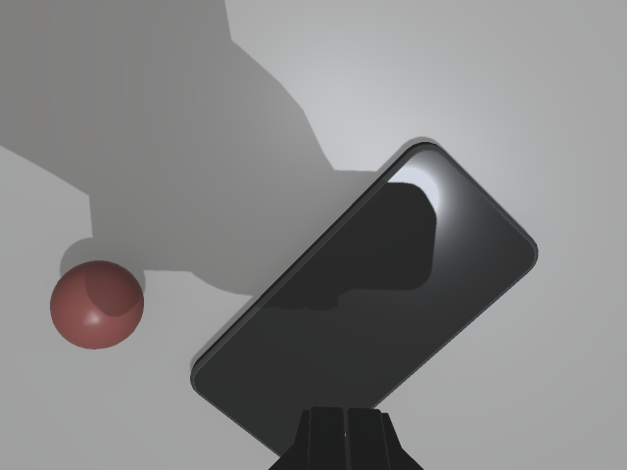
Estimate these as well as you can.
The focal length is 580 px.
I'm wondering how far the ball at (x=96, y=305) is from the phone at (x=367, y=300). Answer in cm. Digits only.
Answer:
10.1
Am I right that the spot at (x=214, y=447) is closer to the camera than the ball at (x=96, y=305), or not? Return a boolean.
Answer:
false
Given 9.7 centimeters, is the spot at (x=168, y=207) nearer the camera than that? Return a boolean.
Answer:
false
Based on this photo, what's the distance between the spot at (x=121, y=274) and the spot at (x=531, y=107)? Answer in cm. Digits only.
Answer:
16.3
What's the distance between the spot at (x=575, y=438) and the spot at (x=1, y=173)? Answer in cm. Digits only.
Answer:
26.4
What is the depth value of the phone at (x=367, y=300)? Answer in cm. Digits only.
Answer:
23.0
